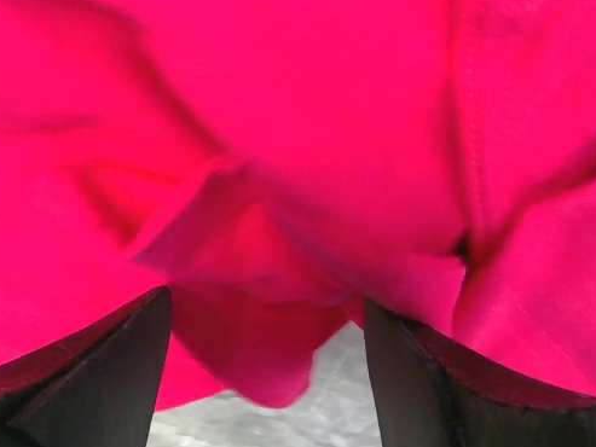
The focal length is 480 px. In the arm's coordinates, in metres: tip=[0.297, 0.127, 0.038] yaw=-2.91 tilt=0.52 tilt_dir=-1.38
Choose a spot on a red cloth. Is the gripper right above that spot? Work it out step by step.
Red cloth: pixel (278, 137)
Spot straight below the gripper: (264, 299)
Gap right in the picture ≈ 0.004 m
Gap up in the picture ≈ 0.052 m
Picture right, in the arm's axes = (cos(yaw), sin(yaw)) = (cos(-2.91), sin(-2.91)) = (-0.973, -0.230)
Picture up, in the arm's axes = (-sin(yaw), cos(yaw)) = (0.230, -0.973)
Move = gap right × picture right + gap up × picture up = 0.004 × (-0.973, -0.230) + 0.052 × (0.230, -0.973) = (0.008, -0.052) m
Target = tip + move = (0.297, 0.127) + (0.008, -0.052) = (0.305, 0.075) m
Length of the move = √(0.008² + (-0.052)²) = 0.053 m
Lined up (within 0.02 m)? 0.053 ≥ 0.02, so no
